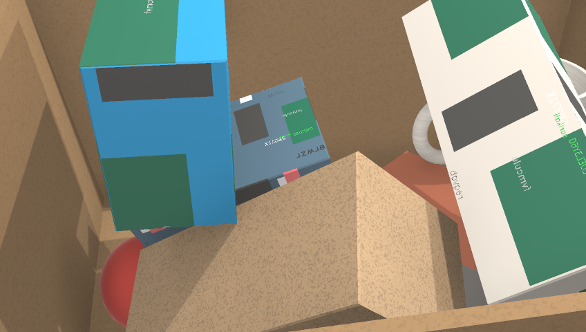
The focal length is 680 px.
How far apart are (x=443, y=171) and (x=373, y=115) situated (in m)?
0.118

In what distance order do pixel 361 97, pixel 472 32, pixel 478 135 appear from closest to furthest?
pixel 478 135
pixel 472 32
pixel 361 97

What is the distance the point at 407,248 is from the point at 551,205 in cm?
6.7

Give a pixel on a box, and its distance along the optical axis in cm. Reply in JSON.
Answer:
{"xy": [162, 111], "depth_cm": 30.0}

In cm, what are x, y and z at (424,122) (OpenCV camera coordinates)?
(8.6, -2.9, 44.4)

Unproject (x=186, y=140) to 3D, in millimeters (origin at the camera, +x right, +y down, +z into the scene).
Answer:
(-49, -12, 311)

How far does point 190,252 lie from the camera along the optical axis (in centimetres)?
36.7

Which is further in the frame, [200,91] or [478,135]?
[478,135]

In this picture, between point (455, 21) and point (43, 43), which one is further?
point (43, 43)

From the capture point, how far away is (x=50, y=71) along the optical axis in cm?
48.8

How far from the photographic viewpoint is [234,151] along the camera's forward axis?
41.1cm

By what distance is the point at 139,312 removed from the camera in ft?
1.230

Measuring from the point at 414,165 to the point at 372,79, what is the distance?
0.096m

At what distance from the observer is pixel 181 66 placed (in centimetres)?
28.6

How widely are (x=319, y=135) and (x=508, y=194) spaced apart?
12.5cm

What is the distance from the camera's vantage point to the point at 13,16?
0.425 metres

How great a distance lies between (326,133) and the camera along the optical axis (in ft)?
1.869

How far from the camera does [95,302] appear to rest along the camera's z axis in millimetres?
519
